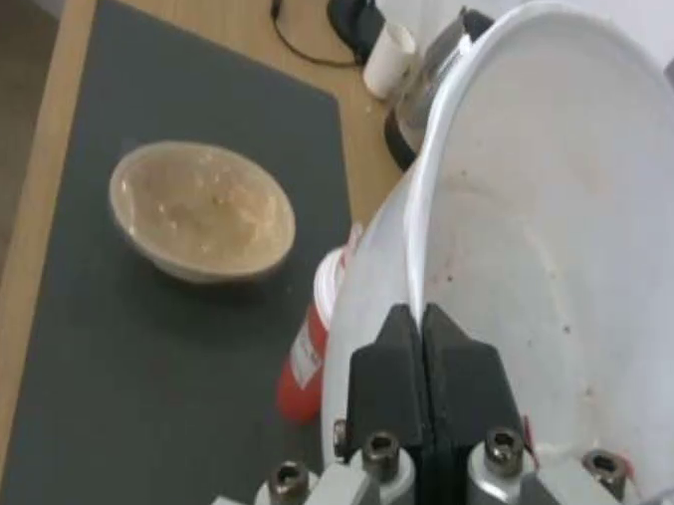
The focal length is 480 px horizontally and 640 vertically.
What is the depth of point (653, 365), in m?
0.248
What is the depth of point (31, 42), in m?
1.512
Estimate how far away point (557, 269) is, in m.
0.256
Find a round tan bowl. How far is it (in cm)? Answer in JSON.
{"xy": [198, 209], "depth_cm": 62.3}
